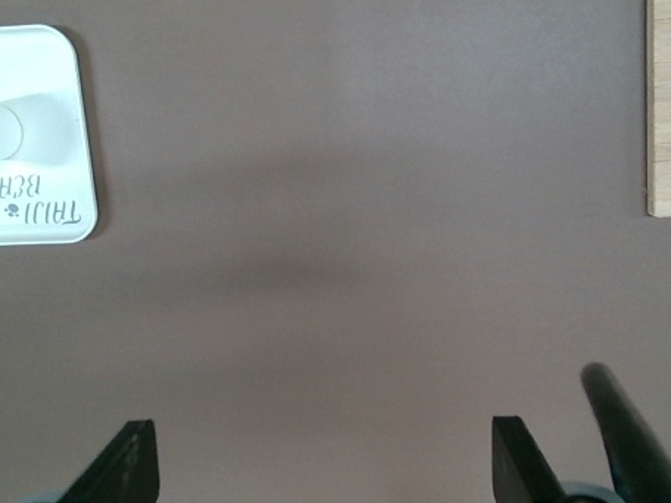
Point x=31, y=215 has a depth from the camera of 61.2 centimetres.
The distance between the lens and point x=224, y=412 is 65.4 centimetres.
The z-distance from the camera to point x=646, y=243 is 56.1 centimetres.
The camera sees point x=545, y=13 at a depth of 51.5 centimetres.
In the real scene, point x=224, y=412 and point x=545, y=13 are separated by 53.5 centimetres, point to point.
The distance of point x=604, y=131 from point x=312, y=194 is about 29.4 centimetres.
